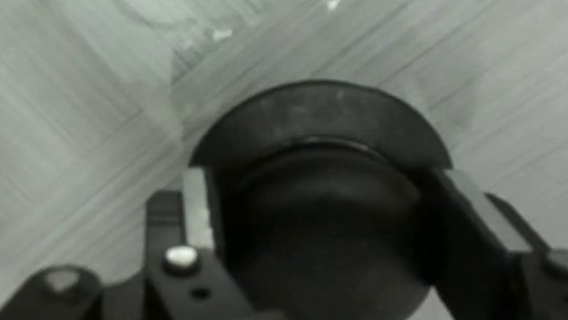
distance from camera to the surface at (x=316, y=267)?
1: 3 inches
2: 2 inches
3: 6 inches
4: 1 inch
3
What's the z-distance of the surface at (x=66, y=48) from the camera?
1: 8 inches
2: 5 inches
1
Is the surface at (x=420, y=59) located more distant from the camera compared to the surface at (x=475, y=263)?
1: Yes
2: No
1
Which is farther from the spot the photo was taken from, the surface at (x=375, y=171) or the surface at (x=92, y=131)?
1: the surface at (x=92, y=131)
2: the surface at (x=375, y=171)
1
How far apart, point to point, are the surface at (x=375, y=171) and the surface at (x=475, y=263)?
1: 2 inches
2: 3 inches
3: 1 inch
3
